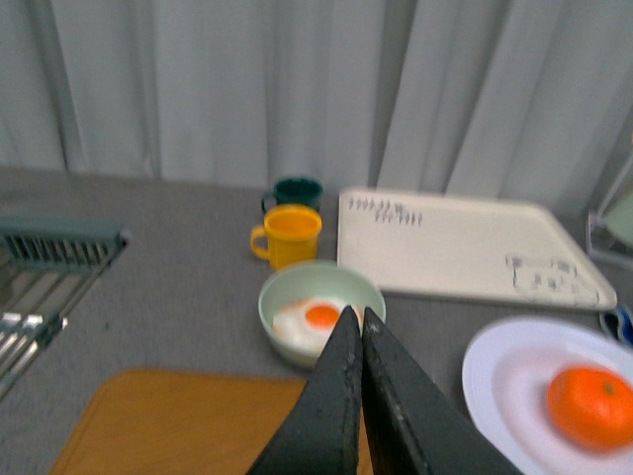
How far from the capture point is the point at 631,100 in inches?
23.67

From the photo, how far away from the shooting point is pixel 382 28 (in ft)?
1.886

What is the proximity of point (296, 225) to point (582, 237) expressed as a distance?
49.6 centimetres

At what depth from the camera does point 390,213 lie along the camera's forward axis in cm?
69.7

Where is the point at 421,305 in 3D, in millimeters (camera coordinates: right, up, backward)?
(136, -80, -508)

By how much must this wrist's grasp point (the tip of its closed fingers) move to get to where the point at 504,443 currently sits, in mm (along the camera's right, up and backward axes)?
(150, -152, -230)

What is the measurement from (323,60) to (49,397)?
561 millimetres

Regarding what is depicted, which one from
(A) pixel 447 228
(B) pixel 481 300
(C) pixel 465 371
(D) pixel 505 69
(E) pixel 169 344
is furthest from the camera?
(A) pixel 447 228

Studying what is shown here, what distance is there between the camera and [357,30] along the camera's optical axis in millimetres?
577

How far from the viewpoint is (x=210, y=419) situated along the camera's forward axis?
0.349m

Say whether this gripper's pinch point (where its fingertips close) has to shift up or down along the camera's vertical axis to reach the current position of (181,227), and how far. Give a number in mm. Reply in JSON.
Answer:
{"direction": "up", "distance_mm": 44}

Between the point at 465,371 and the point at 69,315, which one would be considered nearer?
the point at 465,371

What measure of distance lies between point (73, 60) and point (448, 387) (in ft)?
2.370

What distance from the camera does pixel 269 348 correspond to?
431mm

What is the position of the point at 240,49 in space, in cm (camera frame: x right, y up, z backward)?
(-11.7, 30.0, -60.9)

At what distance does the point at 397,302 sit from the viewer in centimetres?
51.1

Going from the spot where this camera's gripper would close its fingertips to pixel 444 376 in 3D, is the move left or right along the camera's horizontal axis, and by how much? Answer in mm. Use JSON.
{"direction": "right", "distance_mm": 126}

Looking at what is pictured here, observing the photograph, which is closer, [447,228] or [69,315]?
[69,315]

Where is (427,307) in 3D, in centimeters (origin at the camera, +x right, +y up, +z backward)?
(14.3, -8.2, -50.5)

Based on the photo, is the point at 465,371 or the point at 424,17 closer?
the point at 465,371

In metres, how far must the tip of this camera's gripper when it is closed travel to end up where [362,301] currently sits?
0.361

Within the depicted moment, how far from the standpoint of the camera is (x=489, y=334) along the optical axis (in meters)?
0.431

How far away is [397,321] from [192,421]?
0.838 ft

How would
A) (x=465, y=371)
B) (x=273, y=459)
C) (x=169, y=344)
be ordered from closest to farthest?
1. (x=273, y=459)
2. (x=465, y=371)
3. (x=169, y=344)

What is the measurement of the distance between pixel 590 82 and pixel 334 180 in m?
0.425

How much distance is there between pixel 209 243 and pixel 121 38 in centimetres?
36.0

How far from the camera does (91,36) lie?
0.611m
